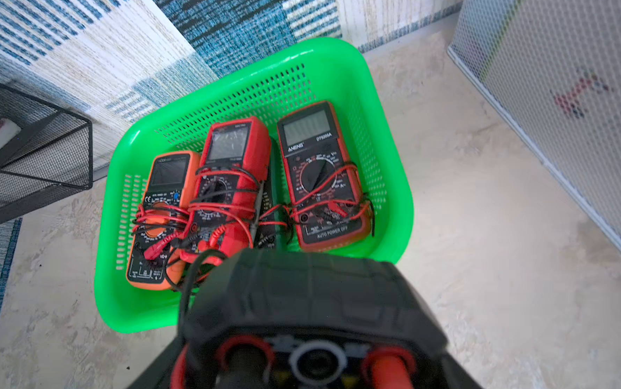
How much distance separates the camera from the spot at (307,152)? approximately 0.316 metres
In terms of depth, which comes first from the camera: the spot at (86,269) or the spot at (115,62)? the spot at (115,62)
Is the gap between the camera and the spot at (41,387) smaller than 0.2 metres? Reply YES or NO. NO
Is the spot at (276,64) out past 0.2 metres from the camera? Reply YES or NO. YES
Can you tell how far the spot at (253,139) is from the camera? approximately 0.289 metres
